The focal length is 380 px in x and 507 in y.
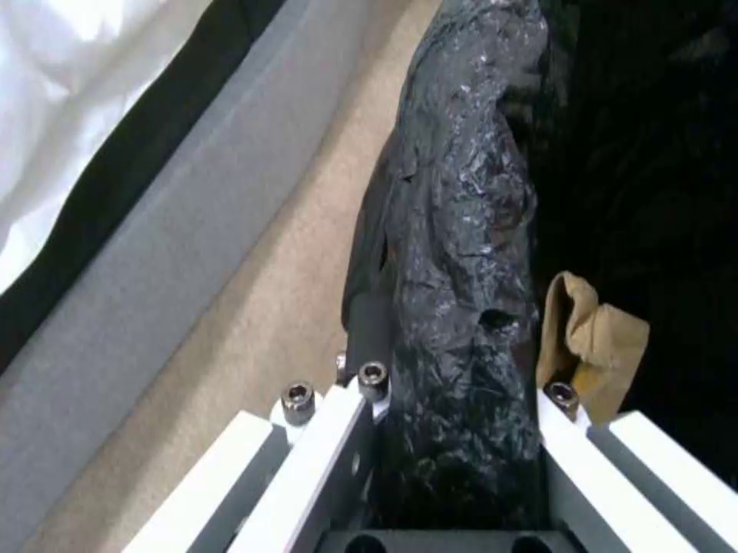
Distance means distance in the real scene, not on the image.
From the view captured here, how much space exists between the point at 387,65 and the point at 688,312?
0.68 m

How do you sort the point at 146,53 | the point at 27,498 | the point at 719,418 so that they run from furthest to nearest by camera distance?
1. the point at 27,498
2. the point at 146,53
3. the point at 719,418

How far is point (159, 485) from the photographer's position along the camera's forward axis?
463 mm

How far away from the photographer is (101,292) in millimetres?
403

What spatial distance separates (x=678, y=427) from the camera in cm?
21.6

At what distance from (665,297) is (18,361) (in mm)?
526

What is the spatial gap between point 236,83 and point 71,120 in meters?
0.24

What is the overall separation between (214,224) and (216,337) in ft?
0.41

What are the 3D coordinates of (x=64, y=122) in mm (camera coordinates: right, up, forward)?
(-230, 89, 279)

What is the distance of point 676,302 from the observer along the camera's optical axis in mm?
210

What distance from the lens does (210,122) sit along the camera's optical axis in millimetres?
465

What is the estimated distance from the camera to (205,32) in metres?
0.42

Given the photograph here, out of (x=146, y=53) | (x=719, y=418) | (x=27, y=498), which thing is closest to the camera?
(x=719, y=418)

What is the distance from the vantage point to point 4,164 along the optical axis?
24.3 cm

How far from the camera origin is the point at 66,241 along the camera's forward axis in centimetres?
34.5

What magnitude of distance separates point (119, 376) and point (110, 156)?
0.707ft

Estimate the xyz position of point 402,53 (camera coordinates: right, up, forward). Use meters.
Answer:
(0.065, 0.358, 0.787)

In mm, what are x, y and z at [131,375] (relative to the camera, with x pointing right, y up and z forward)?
(-308, -91, 478)

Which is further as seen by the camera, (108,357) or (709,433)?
(108,357)

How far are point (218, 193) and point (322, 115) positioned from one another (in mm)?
246

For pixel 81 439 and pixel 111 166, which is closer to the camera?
pixel 111 166

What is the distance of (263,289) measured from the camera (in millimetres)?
572

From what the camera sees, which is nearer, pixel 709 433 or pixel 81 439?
pixel 709 433
